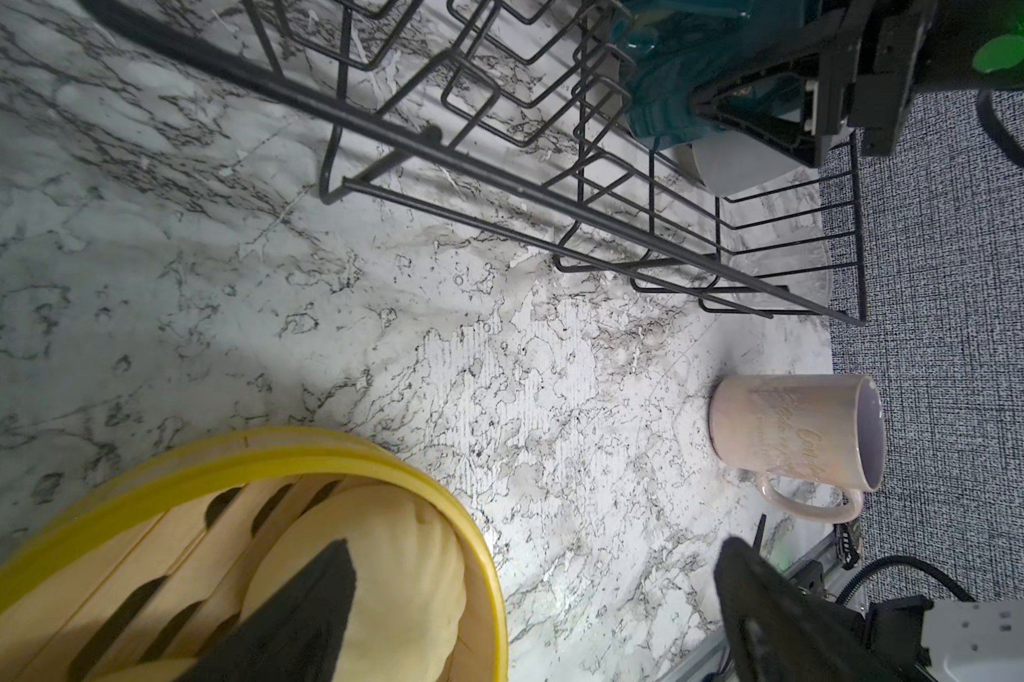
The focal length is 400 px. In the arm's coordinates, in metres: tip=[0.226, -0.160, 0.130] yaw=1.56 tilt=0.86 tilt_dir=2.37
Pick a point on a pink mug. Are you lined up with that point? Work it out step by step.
Pink mug: pixel (801, 426)
Where the gripper would land if lowered straight down: (408, 500)
Gap right in the image ≈ 0.314 m
Gap up in the image ≈ 0.009 m
Image right, in the arm's axes = (cos(yaw), sin(yaw)) = (cos(1.56), sin(1.56)) = (0.011, 1.000)
Image up, in the arm's axes = (-sin(yaw), cos(yaw)) = (-1.000, 0.011)
Move = gap right * image right + gap up * image up = 0.314 * (0.011, 1.000) + 0.009 * (-1.000, 0.011) = (-0.006, 0.314) m
Target = tip + move = (0.226, -0.160) + (-0.006, 0.314) = (0.220, 0.154) m
Length of the move = sqrt((-0.006)^2 + 0.314^2) = 0.314 m
Lined up (within 0.02 m)? 0.314 >= 0.02, so no
